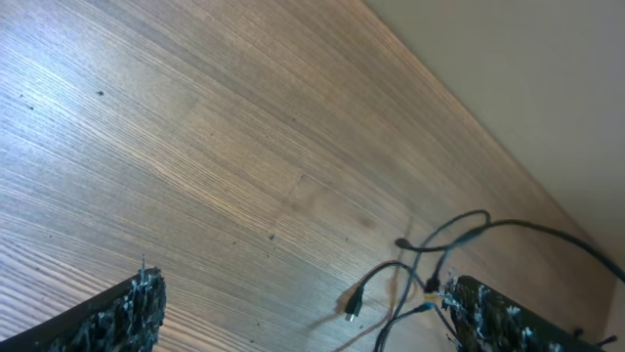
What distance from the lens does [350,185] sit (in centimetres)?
47.8

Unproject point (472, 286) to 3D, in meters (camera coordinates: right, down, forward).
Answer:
(0.044, 0.030, 0.087)

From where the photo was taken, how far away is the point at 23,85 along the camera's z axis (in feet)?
1.016

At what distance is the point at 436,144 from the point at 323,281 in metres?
0.308

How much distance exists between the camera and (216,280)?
1.272ft

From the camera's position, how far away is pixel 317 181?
453 mm

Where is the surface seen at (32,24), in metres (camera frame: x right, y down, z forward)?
(-0.281, -0.152, 0.314)

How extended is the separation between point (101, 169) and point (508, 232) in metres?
0.712

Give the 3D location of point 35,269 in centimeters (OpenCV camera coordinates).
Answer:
(-27.6, 9.2, 31.1)

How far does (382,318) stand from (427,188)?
0.227 meters

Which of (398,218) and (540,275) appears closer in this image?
(398,218)

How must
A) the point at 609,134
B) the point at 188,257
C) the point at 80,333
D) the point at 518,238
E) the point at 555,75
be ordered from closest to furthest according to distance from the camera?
1. the point at 80,333
2. the point at 188,257
3. the point at 555,75
4. the point at 609,134
5. the point at 518,238

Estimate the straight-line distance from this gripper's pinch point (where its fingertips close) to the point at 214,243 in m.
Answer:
0.320

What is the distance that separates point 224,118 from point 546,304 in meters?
0.793

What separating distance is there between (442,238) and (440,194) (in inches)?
3.09

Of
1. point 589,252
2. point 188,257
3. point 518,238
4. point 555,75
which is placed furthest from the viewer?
point 589,252

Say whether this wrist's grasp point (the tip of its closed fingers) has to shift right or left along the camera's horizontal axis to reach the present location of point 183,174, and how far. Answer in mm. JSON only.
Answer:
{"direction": "left", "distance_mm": 153}

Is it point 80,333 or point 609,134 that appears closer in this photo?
point 80,333

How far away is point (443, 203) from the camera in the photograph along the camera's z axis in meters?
0.565

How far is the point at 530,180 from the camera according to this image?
27.02 inches

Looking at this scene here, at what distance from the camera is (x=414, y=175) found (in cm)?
53.6

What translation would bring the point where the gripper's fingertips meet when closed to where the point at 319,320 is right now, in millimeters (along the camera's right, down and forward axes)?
(10, 170, 355)

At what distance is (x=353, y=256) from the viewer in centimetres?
47.7

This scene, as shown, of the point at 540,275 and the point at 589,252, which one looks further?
the point at 589,252

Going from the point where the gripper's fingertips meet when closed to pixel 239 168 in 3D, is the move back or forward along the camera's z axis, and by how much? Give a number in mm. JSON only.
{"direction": "forward", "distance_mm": 308}

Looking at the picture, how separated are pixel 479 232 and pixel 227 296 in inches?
18.98

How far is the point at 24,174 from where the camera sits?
0.308 meters
